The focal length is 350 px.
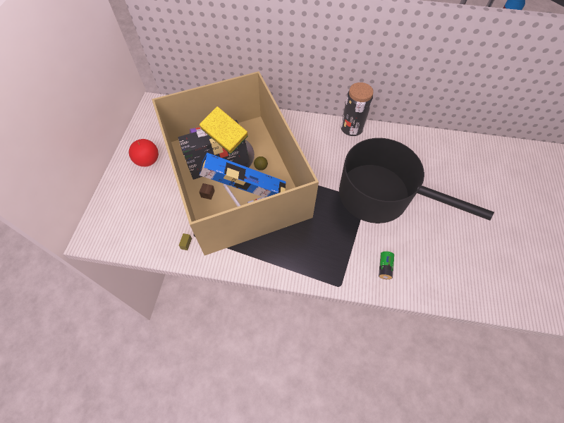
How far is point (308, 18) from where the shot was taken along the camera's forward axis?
0.98 m

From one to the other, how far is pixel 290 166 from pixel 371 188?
0.783 ft

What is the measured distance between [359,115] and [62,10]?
30.02 inches

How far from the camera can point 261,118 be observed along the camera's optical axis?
1.12 m

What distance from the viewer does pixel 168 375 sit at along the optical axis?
140.4 cm

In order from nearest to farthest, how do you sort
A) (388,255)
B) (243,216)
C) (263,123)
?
(243,216) < (388,255) < (263,123)

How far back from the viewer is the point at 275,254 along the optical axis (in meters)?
0.90

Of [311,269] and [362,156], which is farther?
[362,156]

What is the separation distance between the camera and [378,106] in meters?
1.20

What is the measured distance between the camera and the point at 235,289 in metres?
1.58

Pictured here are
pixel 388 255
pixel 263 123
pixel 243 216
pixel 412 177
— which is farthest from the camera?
pixel 263 123

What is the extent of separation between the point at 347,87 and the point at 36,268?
156.3 centimetres

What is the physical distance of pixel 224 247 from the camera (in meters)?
0.90

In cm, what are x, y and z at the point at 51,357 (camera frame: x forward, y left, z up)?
(143.5, 93.4, -58.9)

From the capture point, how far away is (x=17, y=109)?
2.318 feet

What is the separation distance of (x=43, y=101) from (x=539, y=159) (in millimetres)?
1318

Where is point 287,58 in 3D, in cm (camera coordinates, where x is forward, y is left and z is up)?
(110.1, -1.6, 47.4)

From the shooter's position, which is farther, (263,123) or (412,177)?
(263,123)

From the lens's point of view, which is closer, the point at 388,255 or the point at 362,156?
the point at 388,255

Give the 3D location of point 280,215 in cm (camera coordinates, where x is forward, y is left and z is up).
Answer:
(87.1, 0.4, -1.0)

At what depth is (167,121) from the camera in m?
1.01

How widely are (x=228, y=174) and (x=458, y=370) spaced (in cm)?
124.4

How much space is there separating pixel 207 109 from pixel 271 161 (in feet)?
0.78
